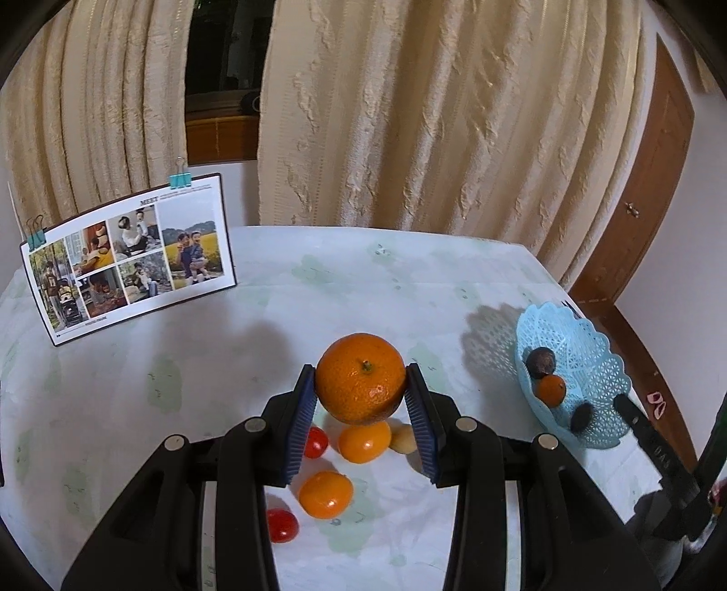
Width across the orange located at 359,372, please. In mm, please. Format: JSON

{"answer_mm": 37}

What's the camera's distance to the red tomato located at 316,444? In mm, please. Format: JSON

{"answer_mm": 195}

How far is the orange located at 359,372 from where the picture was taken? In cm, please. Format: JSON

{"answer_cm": 10.7}

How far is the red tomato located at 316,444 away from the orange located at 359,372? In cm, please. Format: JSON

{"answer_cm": 12.6}

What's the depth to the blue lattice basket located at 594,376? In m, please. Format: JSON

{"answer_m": 0.283}

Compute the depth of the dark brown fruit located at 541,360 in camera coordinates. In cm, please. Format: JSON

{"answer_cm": 28.5}

